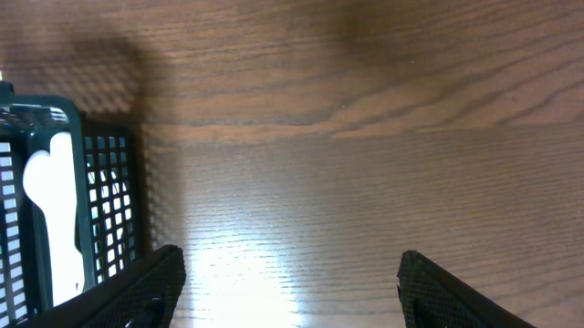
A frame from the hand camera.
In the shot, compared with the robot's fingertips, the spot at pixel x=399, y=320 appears lower.
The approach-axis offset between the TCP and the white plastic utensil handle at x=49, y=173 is 6.3 inches.
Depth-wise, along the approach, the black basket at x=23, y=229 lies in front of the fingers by 5.6 inches.
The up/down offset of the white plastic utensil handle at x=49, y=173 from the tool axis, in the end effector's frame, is 1.8 inches down.
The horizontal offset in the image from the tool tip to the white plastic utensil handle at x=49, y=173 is 8.5 inches to the left.
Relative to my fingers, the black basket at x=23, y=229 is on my left.
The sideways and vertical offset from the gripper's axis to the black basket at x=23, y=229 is 9.5 inches to the left and 3.7 inches down.
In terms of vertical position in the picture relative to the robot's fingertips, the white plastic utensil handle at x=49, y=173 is further up.
